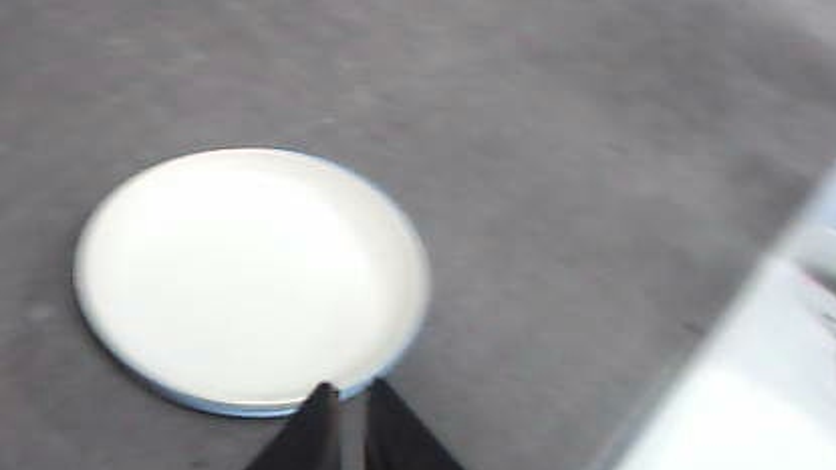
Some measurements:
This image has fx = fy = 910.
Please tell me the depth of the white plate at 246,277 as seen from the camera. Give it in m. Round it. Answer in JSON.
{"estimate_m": 0.57}
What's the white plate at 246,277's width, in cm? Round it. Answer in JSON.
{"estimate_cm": 21}
